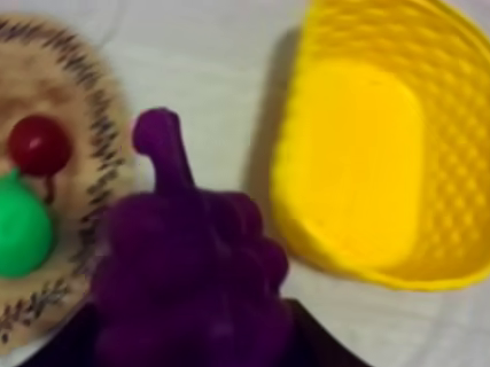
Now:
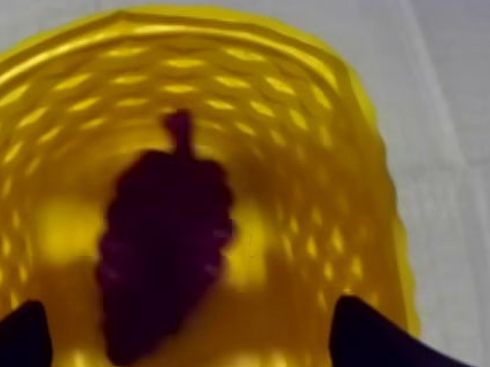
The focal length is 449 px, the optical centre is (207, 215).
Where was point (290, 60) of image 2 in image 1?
[480, 53]
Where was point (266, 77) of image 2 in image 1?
[462, 59]
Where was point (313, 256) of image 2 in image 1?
[454, 162]
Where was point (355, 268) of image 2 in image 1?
[482, 165]
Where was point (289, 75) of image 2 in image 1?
[475, 62]
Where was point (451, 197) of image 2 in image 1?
out of view
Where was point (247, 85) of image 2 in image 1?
[449, 60]
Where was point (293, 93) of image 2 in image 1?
[472, 72]
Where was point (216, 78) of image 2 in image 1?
[436, 49]
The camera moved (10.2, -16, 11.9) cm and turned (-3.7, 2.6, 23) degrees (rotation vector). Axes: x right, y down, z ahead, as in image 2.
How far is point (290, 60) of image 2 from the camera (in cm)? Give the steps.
In image 1: (480, 53)
Lens distortion: too large to triangulate
Depth by eye ~ 17.7 cm
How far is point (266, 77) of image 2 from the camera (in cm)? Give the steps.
In image 1: (462, 59)
Lens distortion: too large to triangulate
Depth by eye ~ 19.4 cm
